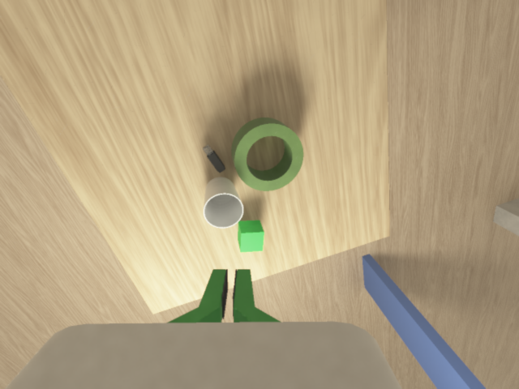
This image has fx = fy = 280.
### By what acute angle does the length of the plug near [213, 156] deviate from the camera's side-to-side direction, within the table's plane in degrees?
60

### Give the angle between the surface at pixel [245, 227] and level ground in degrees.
90

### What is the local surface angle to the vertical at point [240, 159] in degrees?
90

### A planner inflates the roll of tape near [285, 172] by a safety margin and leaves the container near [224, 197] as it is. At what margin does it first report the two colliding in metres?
0.021

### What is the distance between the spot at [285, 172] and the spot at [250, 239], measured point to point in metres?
0.143

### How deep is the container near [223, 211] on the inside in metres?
0.073

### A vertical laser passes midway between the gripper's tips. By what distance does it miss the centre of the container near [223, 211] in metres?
0.125

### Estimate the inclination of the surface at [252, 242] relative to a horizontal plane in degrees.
0

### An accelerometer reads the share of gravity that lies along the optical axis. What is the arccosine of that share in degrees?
29

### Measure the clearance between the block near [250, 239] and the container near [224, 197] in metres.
0.045

